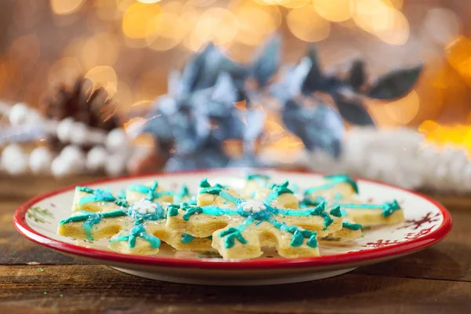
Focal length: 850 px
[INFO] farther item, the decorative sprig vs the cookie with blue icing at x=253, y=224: the decorative sprig
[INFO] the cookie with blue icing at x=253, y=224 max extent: 8 cm
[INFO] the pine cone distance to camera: 67 cm
